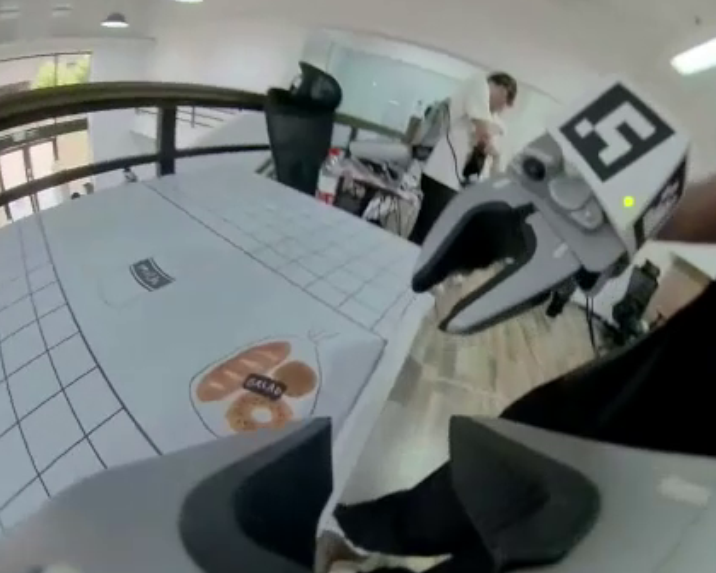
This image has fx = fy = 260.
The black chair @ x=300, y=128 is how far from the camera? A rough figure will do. I'd estimate 38 inches.
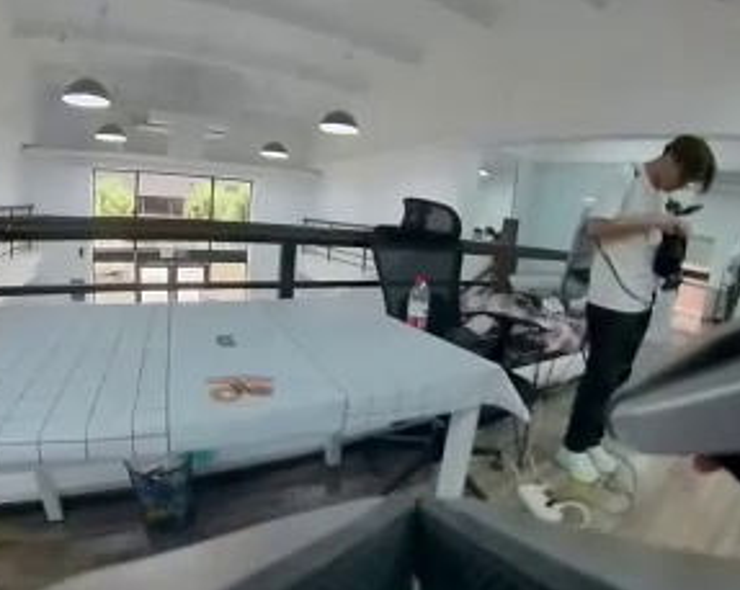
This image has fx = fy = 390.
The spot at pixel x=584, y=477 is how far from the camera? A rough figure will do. I'd estimate 60 inches.
